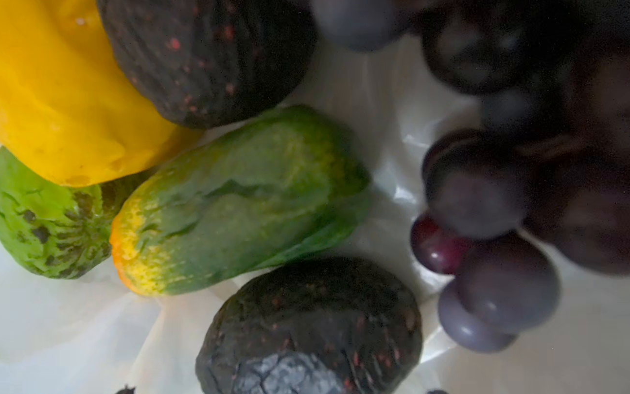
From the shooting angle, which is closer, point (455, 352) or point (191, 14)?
point (191, 14)

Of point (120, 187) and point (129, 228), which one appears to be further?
point (120, 187)

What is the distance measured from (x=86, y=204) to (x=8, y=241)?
0.039m

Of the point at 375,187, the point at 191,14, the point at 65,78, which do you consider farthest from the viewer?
the point at 375,187

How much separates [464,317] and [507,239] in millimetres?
22

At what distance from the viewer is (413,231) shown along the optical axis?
0.089 metres

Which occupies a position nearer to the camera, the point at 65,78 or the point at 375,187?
the point at 65,78

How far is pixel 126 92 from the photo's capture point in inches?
3.52

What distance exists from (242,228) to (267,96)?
3.1 centimetres

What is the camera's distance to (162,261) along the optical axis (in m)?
0.095

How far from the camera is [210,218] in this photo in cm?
8.7

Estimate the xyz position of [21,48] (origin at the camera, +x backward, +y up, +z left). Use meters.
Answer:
(-0.077, 0.035, 0.074)

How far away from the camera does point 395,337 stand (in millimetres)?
90

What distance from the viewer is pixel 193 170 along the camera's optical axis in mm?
91

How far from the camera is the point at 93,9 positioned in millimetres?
85

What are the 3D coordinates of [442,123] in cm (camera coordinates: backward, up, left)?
(-9.3, 1.8, -3.3)

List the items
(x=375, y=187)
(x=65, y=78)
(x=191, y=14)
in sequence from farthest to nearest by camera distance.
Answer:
(x=375, y=187) > (x=65, y=78) > (x=191, y=14)

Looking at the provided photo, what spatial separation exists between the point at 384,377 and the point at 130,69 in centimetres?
9.7

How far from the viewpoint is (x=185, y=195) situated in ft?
0.297

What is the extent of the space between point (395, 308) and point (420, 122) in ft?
0.161

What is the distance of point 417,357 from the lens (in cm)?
9.7

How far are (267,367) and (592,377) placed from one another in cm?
8.6

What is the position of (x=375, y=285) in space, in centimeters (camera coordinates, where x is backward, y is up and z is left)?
(-9.5, -2.4, -1.7)
